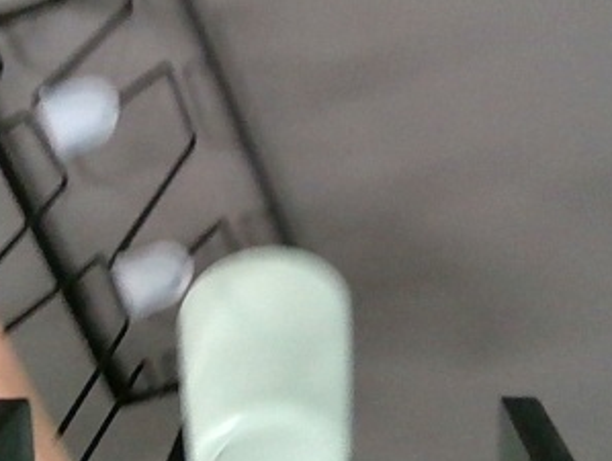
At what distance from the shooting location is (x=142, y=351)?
466mm

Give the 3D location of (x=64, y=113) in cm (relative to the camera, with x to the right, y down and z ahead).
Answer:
(-7.9, -3.8, 25.7)

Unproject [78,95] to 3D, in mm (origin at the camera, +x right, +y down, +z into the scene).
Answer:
(-75, -45, 256)

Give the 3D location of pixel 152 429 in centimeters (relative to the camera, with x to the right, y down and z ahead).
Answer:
(-9.2, 11.7, 48.6)

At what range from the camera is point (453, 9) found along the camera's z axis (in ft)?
1.25

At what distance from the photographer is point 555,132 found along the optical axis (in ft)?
1.32

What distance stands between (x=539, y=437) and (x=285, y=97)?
11.52 inches

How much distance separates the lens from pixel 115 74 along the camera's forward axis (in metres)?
0.41

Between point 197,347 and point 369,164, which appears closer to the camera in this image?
point 197,347

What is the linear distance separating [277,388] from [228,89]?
17.7cm

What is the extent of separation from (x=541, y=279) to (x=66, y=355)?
0.27 meters

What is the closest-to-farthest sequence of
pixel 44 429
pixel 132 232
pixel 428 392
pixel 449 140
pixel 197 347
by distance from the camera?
pixel 44 429, pixel 197 347, pixel 449 140, pixel 132 232, pixel 428 392

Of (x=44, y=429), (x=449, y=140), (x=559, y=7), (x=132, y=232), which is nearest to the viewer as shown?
(x=44, y=429)

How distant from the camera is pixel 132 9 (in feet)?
1.29

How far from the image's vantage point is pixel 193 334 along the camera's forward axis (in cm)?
32.0

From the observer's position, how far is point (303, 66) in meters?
0.40

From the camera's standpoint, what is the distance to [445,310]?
0.44 m

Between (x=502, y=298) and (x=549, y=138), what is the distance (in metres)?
0.09

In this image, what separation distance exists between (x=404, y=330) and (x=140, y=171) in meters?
0.17

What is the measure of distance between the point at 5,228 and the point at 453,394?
26.9cm

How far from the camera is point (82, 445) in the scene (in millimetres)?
493

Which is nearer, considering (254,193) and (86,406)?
(254,193)

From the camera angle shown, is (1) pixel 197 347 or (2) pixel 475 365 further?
(2) pixel 475 365
